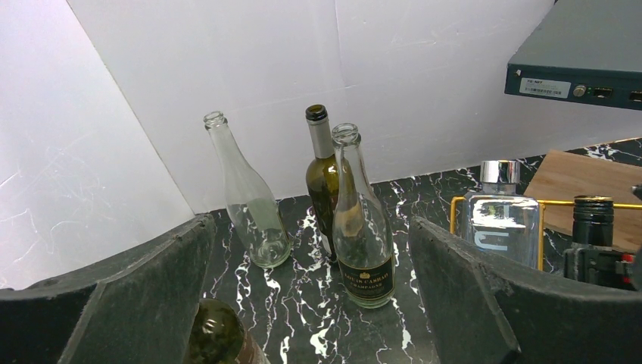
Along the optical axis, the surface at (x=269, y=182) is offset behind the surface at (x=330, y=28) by seven inches.
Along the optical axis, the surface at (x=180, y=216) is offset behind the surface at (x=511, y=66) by fourteen inches.
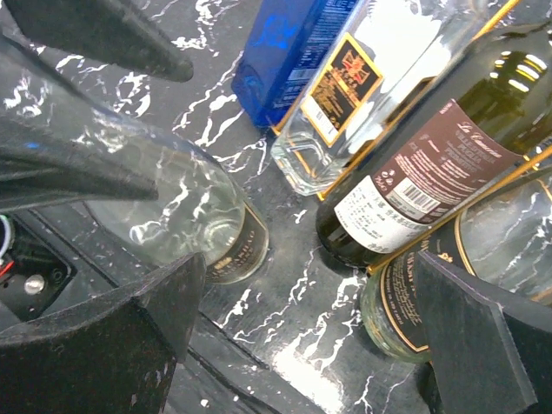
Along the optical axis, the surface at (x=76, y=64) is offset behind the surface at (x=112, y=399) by sixteen inches.
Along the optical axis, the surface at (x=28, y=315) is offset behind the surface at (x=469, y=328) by twelve inches.
